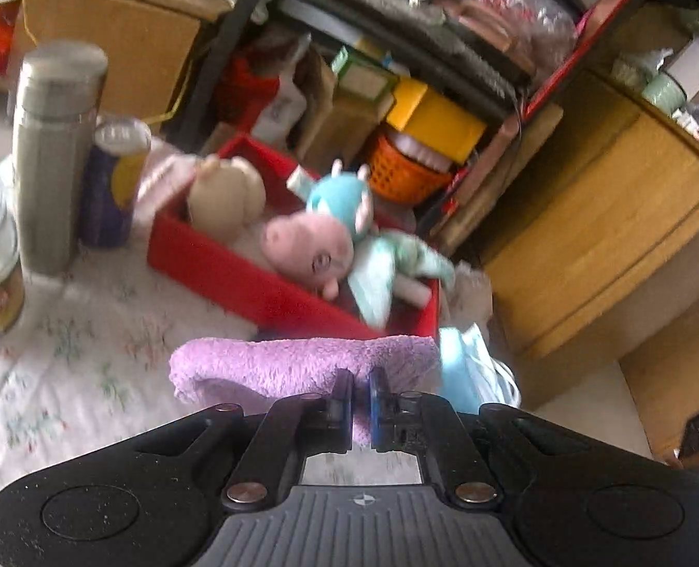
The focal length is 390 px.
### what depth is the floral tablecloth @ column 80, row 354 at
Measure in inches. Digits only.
9.5

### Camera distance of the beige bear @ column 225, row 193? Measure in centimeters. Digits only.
33.1

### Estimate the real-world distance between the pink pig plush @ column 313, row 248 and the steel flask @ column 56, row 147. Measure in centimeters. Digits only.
22.6

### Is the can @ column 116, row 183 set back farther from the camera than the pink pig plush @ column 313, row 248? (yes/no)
no

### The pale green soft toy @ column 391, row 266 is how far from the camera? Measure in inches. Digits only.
14.7

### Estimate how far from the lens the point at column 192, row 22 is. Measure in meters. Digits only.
0.498

